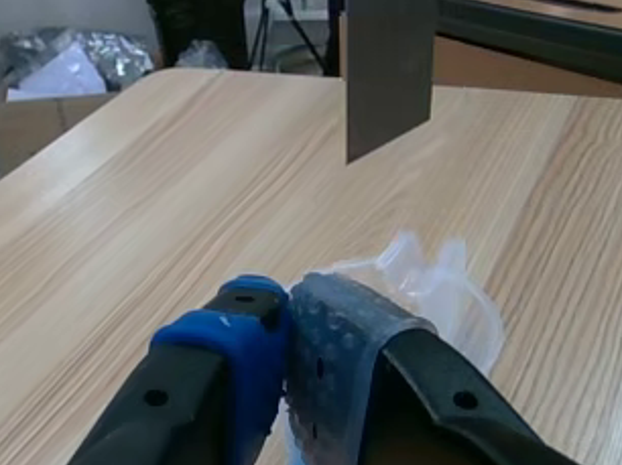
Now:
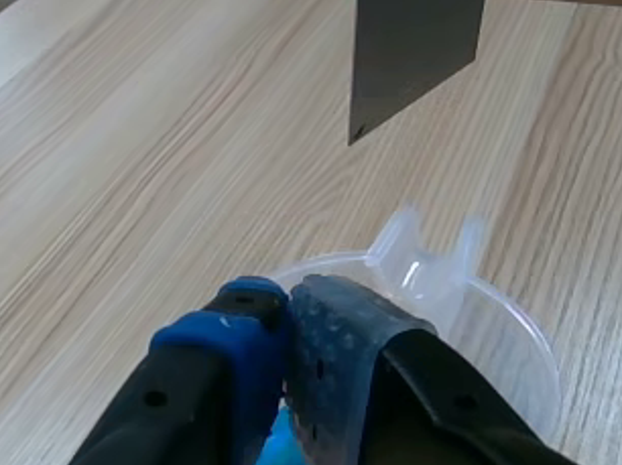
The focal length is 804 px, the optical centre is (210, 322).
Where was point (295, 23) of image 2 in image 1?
[342, 114]
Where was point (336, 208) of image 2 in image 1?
[369, 251]
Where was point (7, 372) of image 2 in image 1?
[111, 366]
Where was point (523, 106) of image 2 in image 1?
[525, 176]
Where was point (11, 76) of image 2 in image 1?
[110, 155]
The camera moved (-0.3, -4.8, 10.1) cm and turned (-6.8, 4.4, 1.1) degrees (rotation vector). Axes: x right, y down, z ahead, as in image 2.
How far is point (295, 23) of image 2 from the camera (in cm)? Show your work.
Same point in image 1: (342, 114)
Lens distortion: small
With the camera's turn undone = (342, 114) rotated by (6.8, -4.4, -1.1) degrees = (278, 9)
Disparity in x = 278 − 295 = -17 px
Pixels from centre = 278 − 210 = 68 px
Depth = (focal length × move right − pixels from centre × move ahead) / disparity = (804 × (-0.3) − 68 × 10.1) / (-17) = (-241.2 − 686.8) / (-17) = -928 / (-17) = 54.6 cm
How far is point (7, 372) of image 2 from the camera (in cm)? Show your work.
Same point in image 1: (111, 366)
Lens distortion: small
With the camera's turn undone = (111, 366) rotated by (6.8, -4.4, -1.1) degrees = (47, 273)
Disparity in y = 273 − 372 = -99 px
Pixels from centre = 273 − 322 = -49 px
Depth = (focal length × move down − pixels from centre × move ahead) / disparity = (804 × (-4.8) − (-49) × 10.1) / (-99) = (-3859.2 − (-494.9)) / (-99) = -3364.3 / (-99) = 34.0 cm
